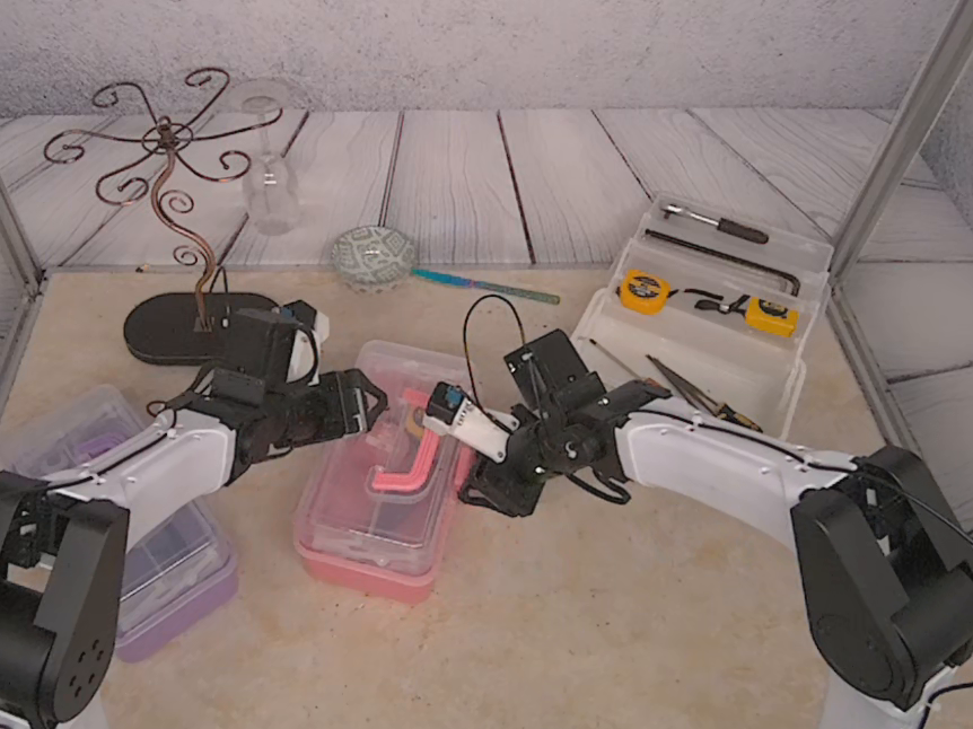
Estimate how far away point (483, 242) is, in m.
1.243
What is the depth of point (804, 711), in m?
0.840
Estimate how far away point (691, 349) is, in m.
1.086
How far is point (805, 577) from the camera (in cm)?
51.5
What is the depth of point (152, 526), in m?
0.582
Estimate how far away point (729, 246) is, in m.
1.111
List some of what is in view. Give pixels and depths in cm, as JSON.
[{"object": "yellow tape measure", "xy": [786, 325], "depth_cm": 103.5}, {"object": "yellow tape measure", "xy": [645, 293], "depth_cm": 107.5}, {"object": "long black hex key", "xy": [795, 281], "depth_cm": 106.0}, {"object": "black silver ratchet tool", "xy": [668, 209], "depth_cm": 114.0}, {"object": "clear glass bottle", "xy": [272, 192], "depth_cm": 106.4}, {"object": "brown metal jewelry stand", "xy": [198, 324], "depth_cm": 114.4}]
